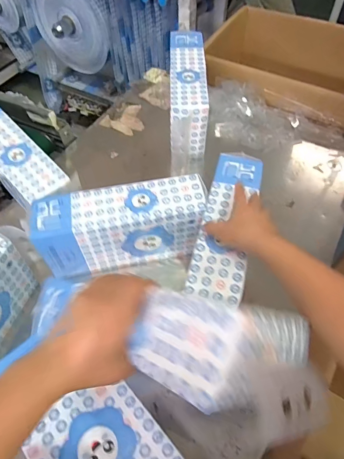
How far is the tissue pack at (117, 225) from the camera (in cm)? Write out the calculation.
Endpoints: (29, 237), (204, 211)
True size ≈ 35.3 cm
Size in pixels = √((204 - 29)² + (237 - 211)²) = 177 px
Focal length ≈ 340 px
Distance = focal length · true size / size in pixels = 340 · 35.3 / 177 = 67.8 cm
